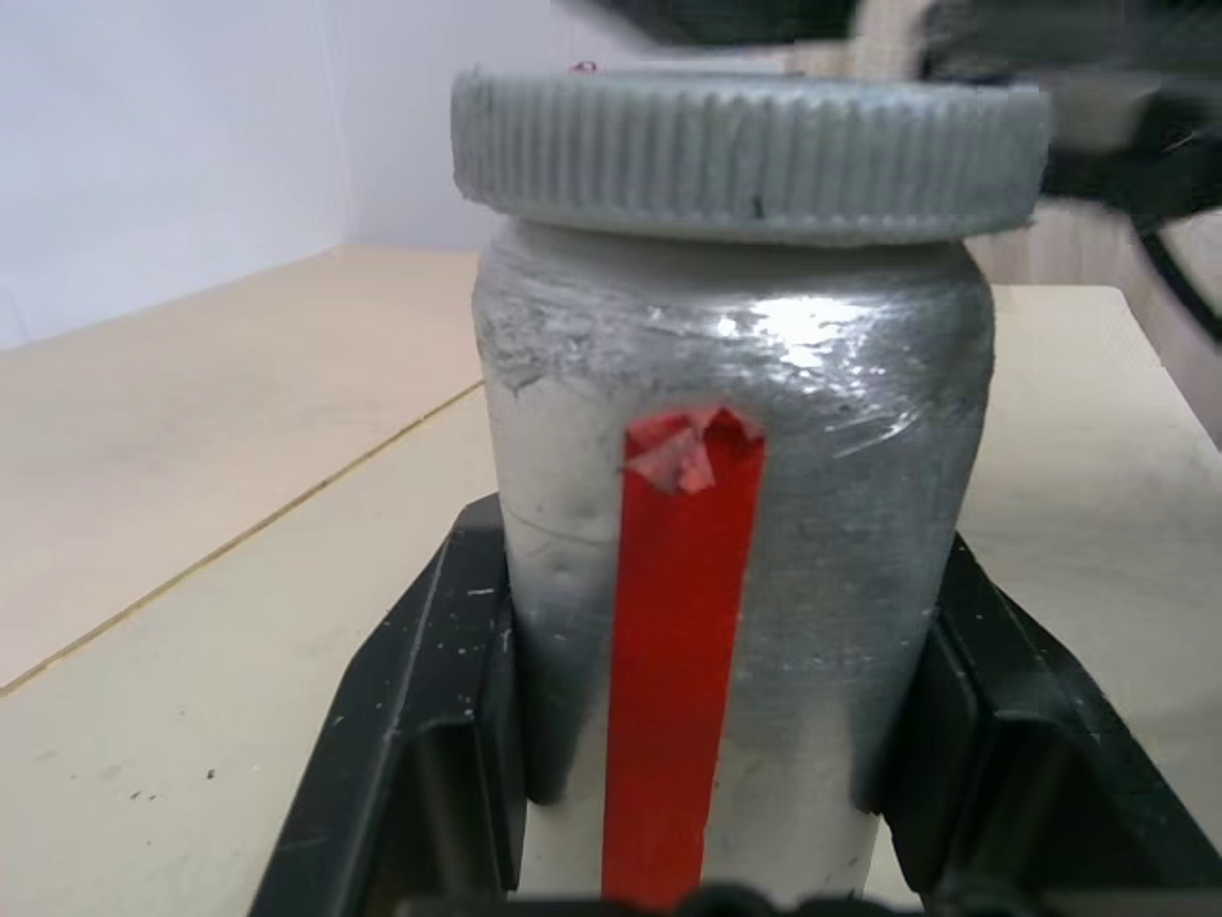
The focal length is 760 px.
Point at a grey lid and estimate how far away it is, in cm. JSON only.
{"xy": [884, 186], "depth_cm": 5.1}
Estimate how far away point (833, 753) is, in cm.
6.6
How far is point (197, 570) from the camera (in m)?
0.28
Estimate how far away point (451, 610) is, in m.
0.07
